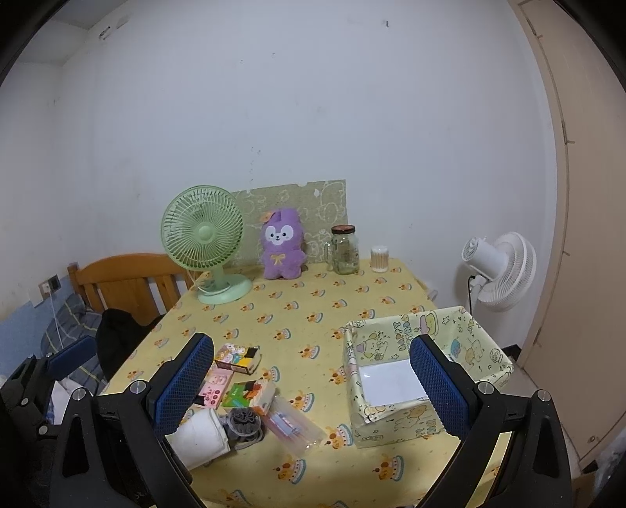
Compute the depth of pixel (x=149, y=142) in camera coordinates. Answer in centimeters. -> 67.7 centimetres, roughly.
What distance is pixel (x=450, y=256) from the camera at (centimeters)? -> Approximately 82.0 centimetres.
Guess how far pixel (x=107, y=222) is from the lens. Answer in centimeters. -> 78.9 centimetres or so.
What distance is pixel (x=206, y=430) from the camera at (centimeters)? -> 23.0 centimetres or so.
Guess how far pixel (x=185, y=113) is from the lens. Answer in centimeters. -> About 64.6 centimetres from the camera.
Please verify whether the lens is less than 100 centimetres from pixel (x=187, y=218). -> yes
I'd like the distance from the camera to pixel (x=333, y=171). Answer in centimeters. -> It's roughly 73.3 centimetres from the lens.
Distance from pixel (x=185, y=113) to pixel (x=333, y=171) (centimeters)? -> Roughly 58.1 centimetres in a straight line.
